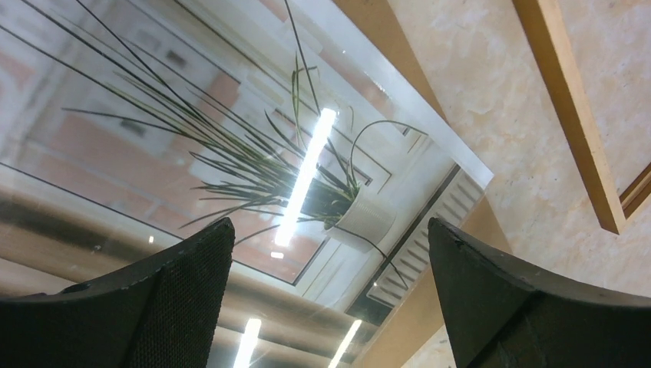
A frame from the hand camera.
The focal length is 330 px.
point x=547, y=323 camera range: 0.07 metres
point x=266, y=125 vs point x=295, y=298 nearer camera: point x=266, y=125
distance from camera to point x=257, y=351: 0.26 metres
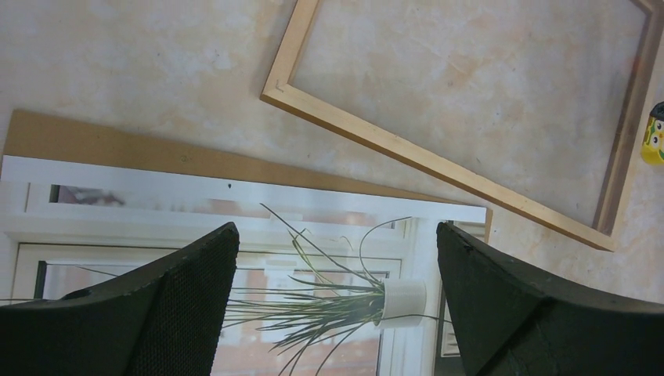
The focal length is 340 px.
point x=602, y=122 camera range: 0.41 metres
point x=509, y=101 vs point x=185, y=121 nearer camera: point x=185, y=121
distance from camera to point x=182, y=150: 0.25 metres
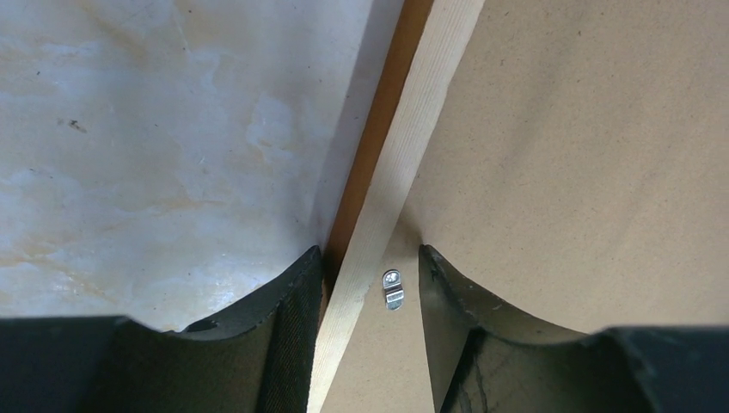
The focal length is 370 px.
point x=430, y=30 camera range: 0.11 metres
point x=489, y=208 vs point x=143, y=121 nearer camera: point x=143, y=121
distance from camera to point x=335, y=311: 0.15 metres
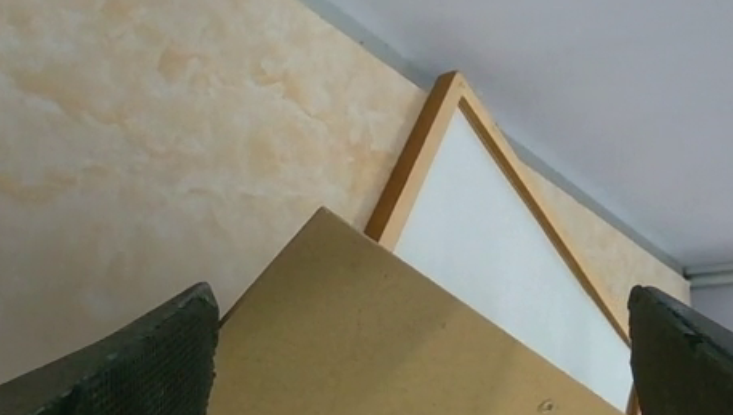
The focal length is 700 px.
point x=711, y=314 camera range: 1.01 metres
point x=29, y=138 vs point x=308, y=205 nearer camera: point x=29, y=138
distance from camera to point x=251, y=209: 0.41 metres
